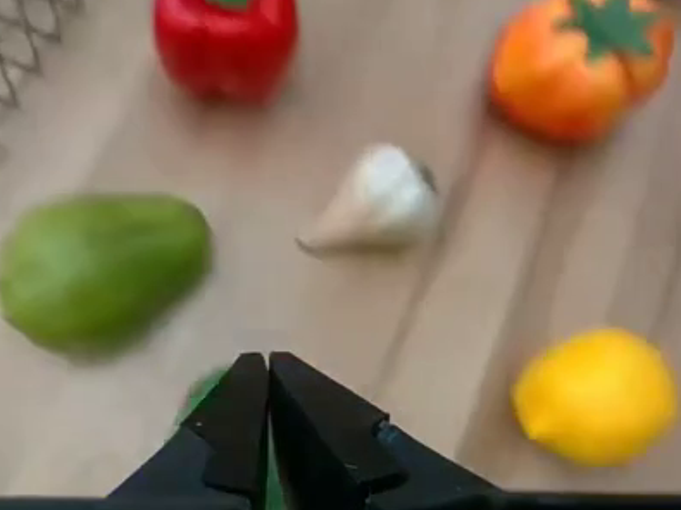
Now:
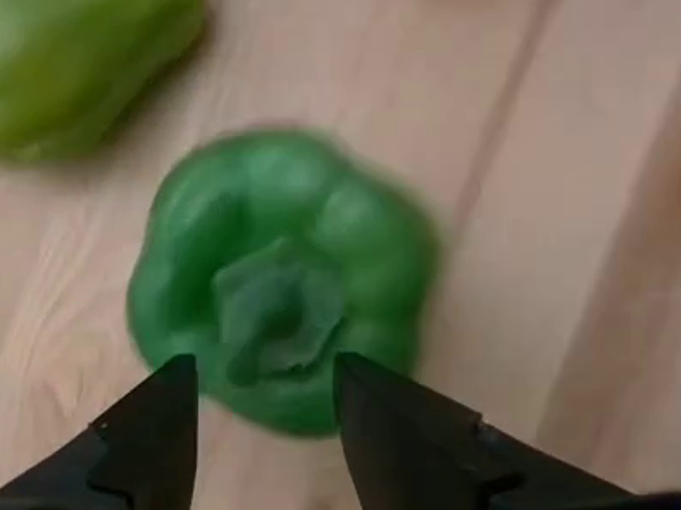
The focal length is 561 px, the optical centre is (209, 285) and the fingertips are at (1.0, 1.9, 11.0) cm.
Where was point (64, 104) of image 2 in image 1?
[114, 315]
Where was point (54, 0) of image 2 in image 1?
[120, 244]
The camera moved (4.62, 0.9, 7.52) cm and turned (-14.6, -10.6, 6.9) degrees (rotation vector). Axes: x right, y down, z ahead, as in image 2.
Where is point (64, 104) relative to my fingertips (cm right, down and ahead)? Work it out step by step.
In image 1: (114, 315)
Lens distortion: small
Corrected for the turn = (114, 315) rotated by (14.6, 10.6, -6.9) degrees = (214, 176)
Parallax in x = 214 - 64 = 150 px
Pixels from centre = 214 - 209 = 5 px
Depth = (focal length * move right - pixels from centre * move ahead) / parallax = (561 * 4.62 - 5 * 7.52) / 150 = (2591.82 - 37.6) / 150 = 2554.22 / 150 = 17.0 cm
Right of the camera = (x - centre x) * depth / focal length = (64 - 209) * 17.0 / 561 = -4.4 cm
Down from the camera = (y - centre y) * depth / focal length = (104 - 285) * 17.0 / 561 = -5.5 cm
Offset = (right, down, depth) - fingertips = (-4.4, -5.5, 17.0) - (1.0, 1.9, 11.0) = (-5.4, -7.4, 6.0) cm
Would the fingertips close on that exact spot? no
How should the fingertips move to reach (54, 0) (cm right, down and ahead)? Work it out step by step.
In image 1: (120, 244)
Lens distortion: small
Corrected for the turn = (120, 244) rotated by (14.6, 10.6, -6.9) degrees = (210, 101)
Parallax in x = 210 - 54 = 156 px
Pixels from centre = 210 - 209 = 1 px
Depth = (focal length * move right - pixels from centre * move ahead) / parallax = (561 * 4.62 - 1 * 7.52) / 156 = (2591.82 - 7.52) / 156 = 2584.3 / 156 = 16.6 cm
Right of the camera = (x - centre x) * depth / focal length = (54 - 209) * 16.6 / 561 = -4.6 cm
Down from the camera = (y - centre y) * depth / focal length = (0 - 285) * 16.6 / 561 = -8.4 cm
Offset = (right, down, depth) - fingertips = (-4.6, -8.4, 16.6) - (1.0, 1.9, 11.0) = (-5.6, -10.3, 5.6) cm
Would the fingertips close on that exact spot? no
